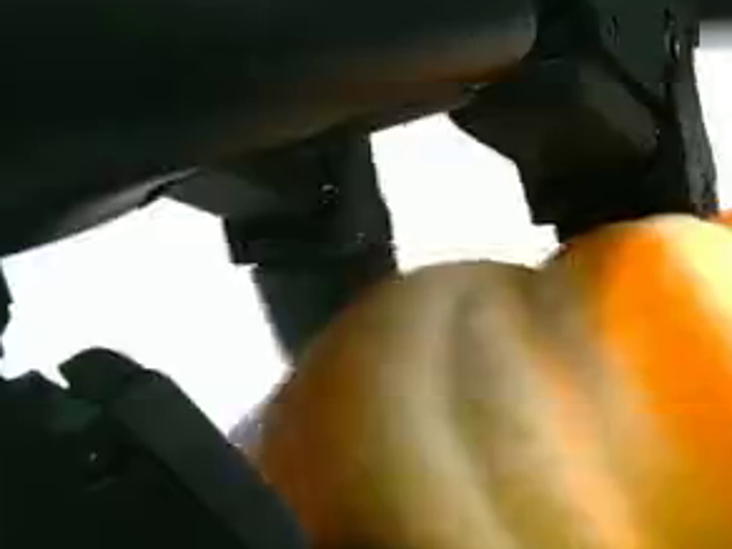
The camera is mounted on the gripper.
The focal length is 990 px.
[request] The point at (x=53, y=78) is how far from the camera (centimeters)? Number only.
[reply] 6.4
[request] The point at (x=685, y=530) is how far from the camera (centimeters)? Number only.
[reply] 9.5
[request] The point at (x=221, y=249) is how far from the camera (centimeters)? Number only.
[reply] 34.4
[request] The point at (x=226, y=312) is how far from the camera (centimeters)? Number only.
[reply] 31.4
[request] Can you estimate how far the point at (x=221, y=249) is from the point at (x=226, y=312) (centimeters)? Number only.
[reply] 3.6
